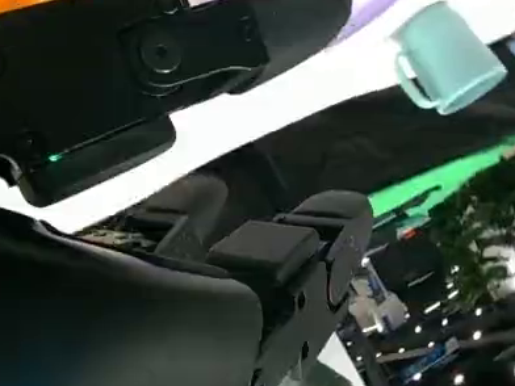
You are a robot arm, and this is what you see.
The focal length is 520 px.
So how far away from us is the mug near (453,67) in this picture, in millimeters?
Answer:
509 mm
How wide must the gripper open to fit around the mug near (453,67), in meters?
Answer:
0.091 m
